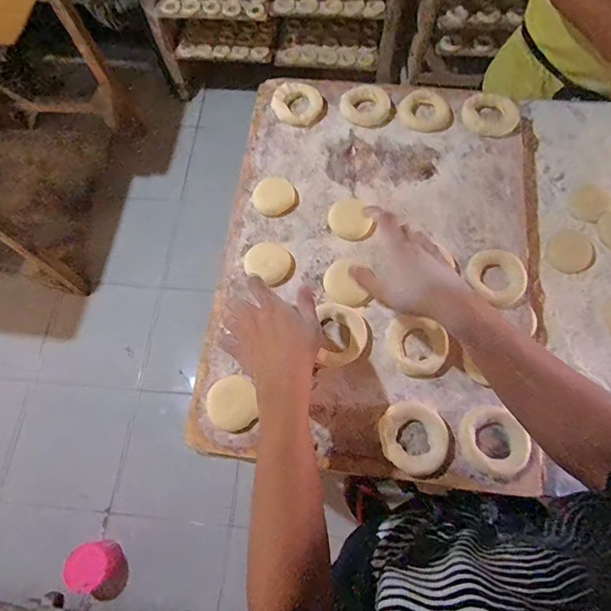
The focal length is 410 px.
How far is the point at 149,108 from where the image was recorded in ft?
6.147

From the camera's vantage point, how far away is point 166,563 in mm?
1418

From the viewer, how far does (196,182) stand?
6.095ft

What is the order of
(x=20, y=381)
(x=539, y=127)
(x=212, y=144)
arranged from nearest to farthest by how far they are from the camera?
1. (x=539, y=127)
2. (x=20, y=381)
3. (x=212, y=144)

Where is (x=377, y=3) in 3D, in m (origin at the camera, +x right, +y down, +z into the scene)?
(0.264, -1.107, 1.525)

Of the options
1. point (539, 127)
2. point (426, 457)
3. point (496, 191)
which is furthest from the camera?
point (539, 127)

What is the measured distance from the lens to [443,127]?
654 mm

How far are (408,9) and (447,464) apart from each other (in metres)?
1.642

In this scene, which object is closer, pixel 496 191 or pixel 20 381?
pixel 496 191

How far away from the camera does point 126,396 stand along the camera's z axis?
1619 mm

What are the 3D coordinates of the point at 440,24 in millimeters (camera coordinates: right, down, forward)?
(493, -1028, 1521)

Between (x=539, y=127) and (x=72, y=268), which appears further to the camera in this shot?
(x=72, y=268)

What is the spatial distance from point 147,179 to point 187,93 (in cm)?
43.0

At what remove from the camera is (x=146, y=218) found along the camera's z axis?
1.829 m

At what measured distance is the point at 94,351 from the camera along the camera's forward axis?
162.5cm

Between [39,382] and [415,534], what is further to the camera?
[39,382]

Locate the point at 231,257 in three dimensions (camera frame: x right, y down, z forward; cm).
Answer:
(-10.7, -6.9, 60.1)

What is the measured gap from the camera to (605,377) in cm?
56.1

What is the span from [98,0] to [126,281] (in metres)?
1.073

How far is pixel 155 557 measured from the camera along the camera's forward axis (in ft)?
4.645

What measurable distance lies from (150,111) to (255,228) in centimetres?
161.0

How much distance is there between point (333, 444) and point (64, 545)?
1576mm

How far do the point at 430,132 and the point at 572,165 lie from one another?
240mm
